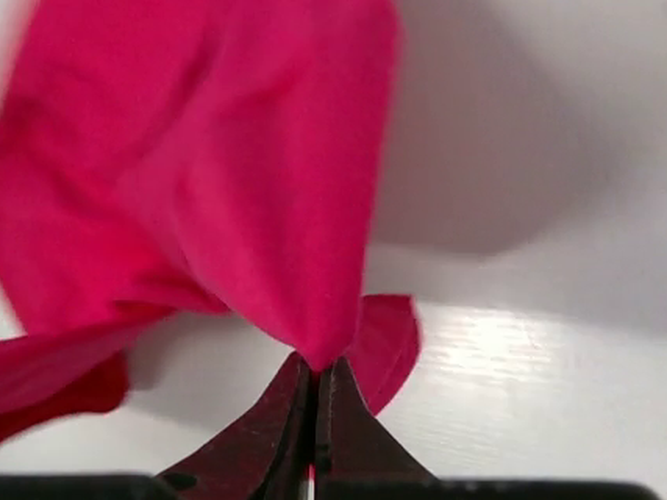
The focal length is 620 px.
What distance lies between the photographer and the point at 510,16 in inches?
12.59

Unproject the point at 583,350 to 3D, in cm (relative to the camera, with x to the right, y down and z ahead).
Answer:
(13.4, 5.4, 32.3)

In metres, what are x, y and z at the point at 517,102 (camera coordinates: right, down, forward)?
(0.096, -0.076, 0.323)

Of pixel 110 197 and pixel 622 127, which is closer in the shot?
pixel 622 127

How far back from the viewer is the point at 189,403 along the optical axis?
0.48m

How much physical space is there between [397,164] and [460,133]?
0.04 meters

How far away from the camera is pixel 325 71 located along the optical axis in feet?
1.07

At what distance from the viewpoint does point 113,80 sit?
1.431ft

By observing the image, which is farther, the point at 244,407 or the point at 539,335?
the point at 244,407

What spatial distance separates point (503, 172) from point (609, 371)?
0.392 feet

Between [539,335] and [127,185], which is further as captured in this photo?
[127,185]

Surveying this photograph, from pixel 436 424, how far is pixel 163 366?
229mm

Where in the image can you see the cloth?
(203,153)

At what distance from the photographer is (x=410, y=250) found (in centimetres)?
36.5

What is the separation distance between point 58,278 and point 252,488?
1.556 feet

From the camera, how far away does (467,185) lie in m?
0.34

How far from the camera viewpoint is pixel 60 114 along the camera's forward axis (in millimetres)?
467

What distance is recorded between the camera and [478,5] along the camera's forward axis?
327 mm
